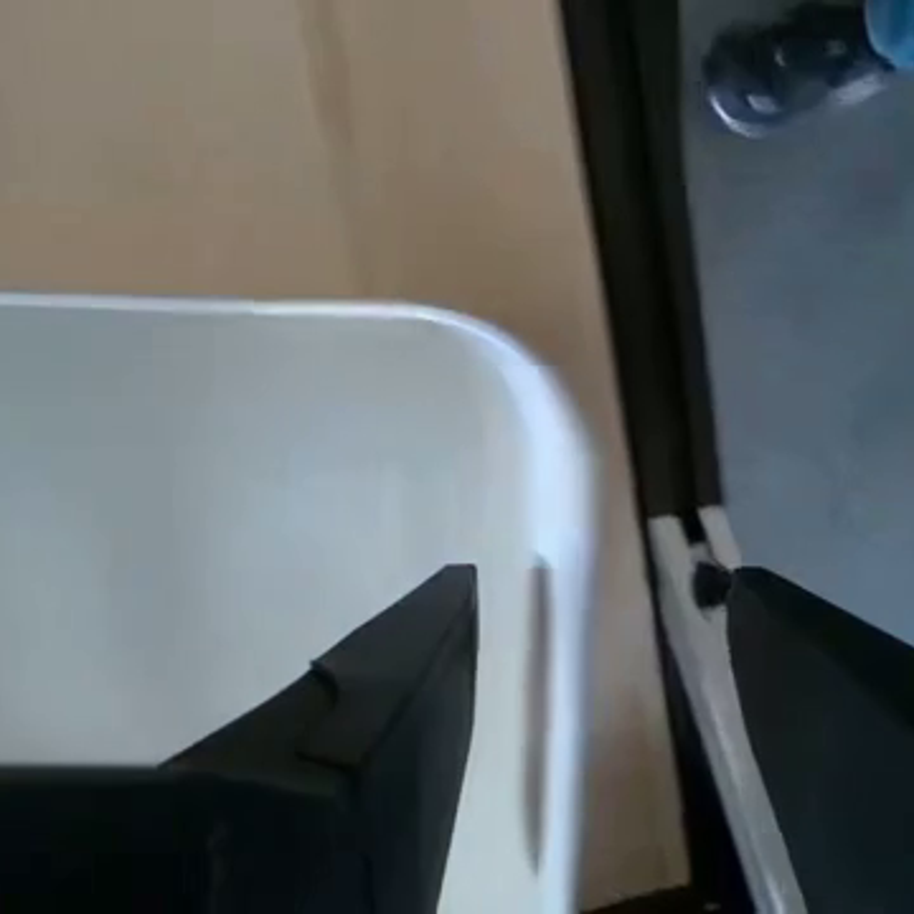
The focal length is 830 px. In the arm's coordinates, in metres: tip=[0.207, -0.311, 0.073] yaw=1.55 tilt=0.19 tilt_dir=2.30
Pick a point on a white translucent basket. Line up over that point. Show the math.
White translucent basket: at (85, 498)
Where the gripper would land: (541, 476)
Offset right in the image: about -0.100 m
Offset up in the image: about -0.003 m
Image right, in the arm's axes = (cos(yaw), sin(yaw)) = (cos(1.55), sin(1.55)) = (0.021, 1.000)
Image up, in the arm's axes = (-sin(yaw), cos(yaw)) = (-1.000, 0.021)
Move = offset right * image right + offset up * image up = -0.100 * (0.021, 1.000) + (-0.003) * (-1.000, 0.021) = (0.001, -0.100) m
Goal = tip + move = (0.207, -0.311) + (0.001, -0.100) = (0.208, -0.411) m
Distance to move = sqrt(0.001^2 + (-0.100)^2) = 0.100 m
Already lined up (within 0.02 m)? 0.100 >= 0.02, so no
